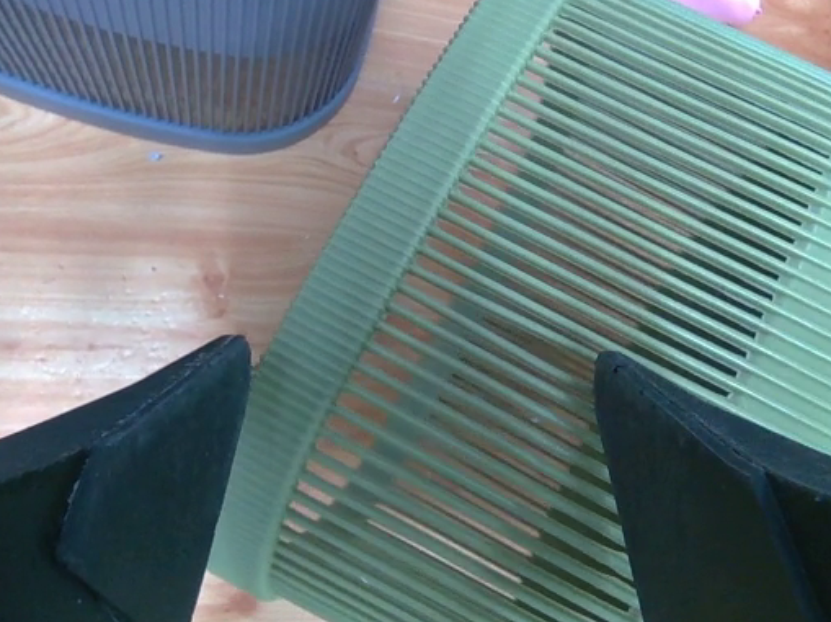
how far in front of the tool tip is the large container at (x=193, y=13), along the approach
about 14.8 cm
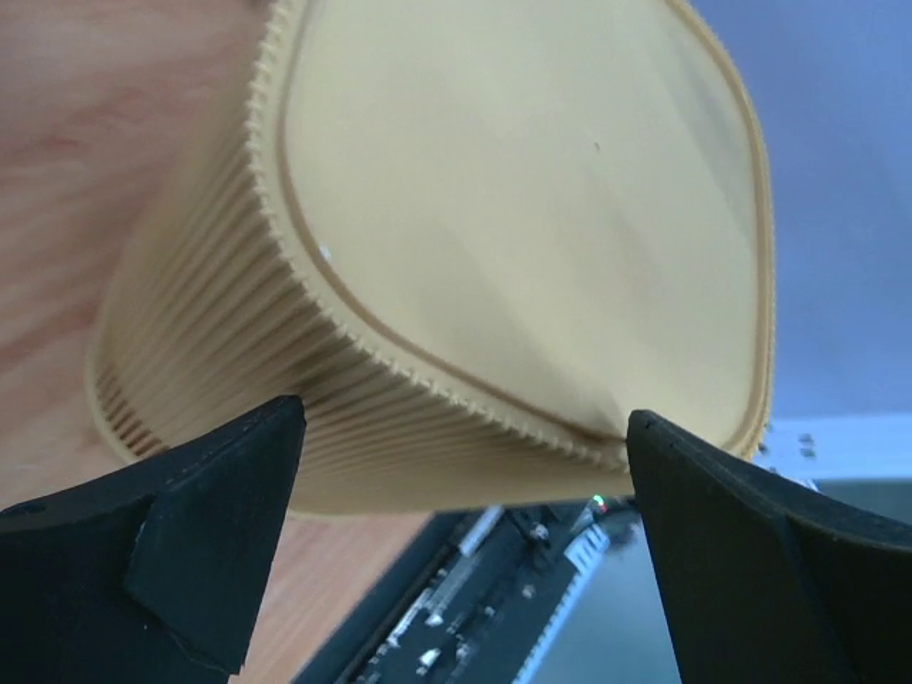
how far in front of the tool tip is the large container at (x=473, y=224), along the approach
about 3.2 cm
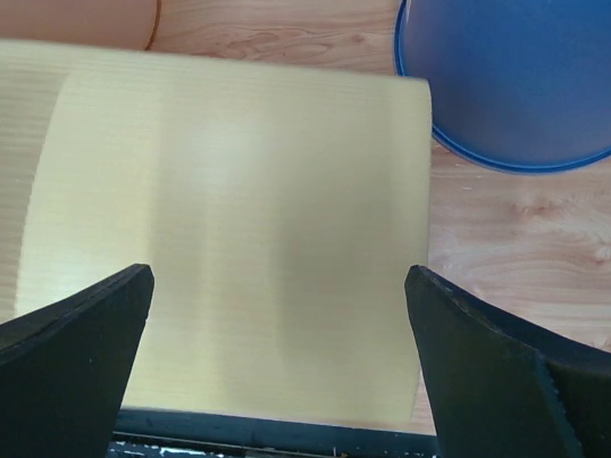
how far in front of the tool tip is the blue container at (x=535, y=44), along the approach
about 12.0 cm
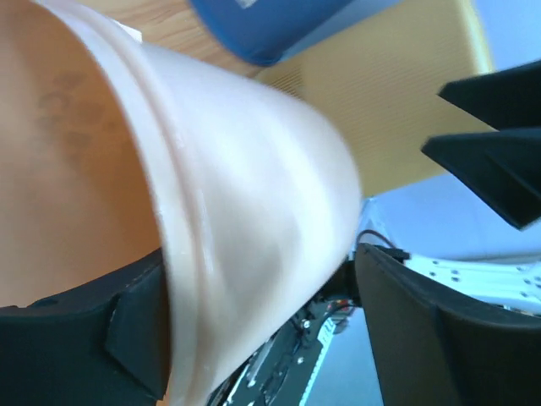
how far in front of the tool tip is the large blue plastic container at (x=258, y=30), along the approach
about 41.8 cm
